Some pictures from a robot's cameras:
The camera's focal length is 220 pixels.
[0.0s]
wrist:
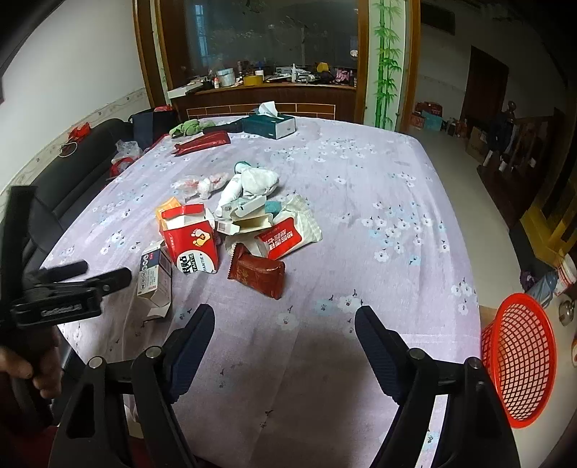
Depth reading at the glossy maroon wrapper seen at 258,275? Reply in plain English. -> 24.0 cm, roughly.
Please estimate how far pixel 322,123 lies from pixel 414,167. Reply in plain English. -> About 36.0 cm apart.
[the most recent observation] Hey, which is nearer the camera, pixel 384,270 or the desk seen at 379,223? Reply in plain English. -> Pixel 384,270, it seems.
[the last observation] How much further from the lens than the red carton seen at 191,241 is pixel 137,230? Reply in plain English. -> 8.7 cm, approximately.
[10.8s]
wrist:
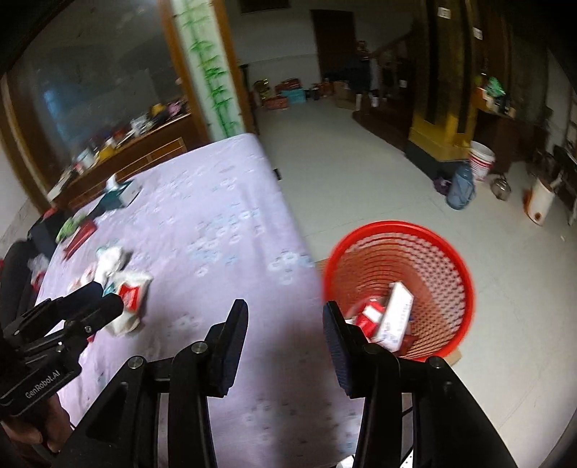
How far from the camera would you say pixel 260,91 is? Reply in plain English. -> That's 351.4 cm.
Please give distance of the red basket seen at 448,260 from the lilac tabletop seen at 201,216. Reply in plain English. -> Estimated: 45.4 cm.
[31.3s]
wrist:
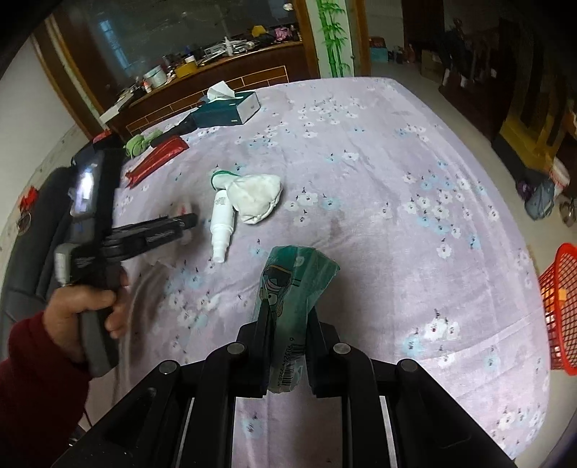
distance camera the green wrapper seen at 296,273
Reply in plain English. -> Close to 10.1 cm.
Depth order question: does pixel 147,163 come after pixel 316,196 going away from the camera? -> Yes
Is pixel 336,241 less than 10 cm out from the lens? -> No
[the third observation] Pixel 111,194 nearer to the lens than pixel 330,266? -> No
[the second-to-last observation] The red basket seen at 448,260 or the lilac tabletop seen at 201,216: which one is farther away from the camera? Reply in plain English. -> the lilac tabletop
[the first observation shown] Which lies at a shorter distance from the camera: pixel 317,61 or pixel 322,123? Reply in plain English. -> pixel 322,123
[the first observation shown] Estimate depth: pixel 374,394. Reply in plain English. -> Close to 17.1 cm.
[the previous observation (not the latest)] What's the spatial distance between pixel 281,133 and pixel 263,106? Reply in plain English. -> Straight line: 162.5 cm.
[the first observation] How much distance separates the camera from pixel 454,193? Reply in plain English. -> Looks like 164.9 cm.
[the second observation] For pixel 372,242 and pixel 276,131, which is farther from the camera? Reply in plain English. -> Probably pixel 276,131.
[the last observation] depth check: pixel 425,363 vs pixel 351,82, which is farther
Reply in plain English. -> I'd go with pixel 351,82.
